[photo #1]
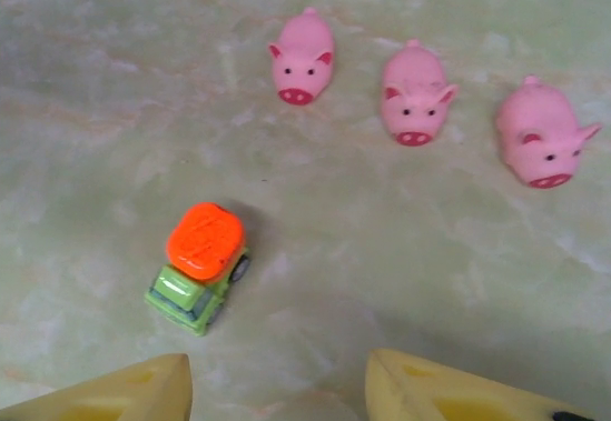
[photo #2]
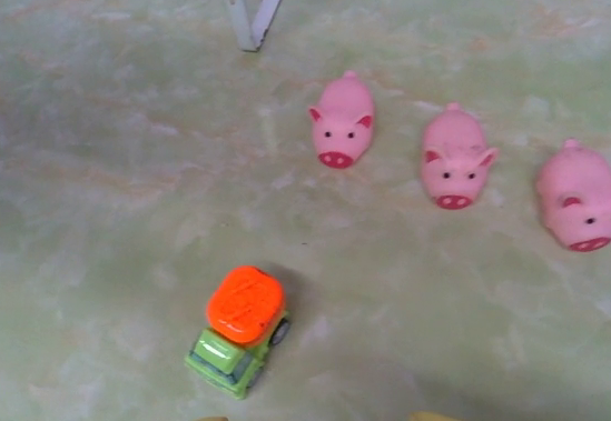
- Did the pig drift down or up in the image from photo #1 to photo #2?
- down
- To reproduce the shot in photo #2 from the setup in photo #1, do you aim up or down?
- up
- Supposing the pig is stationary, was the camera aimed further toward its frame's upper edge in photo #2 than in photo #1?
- yes
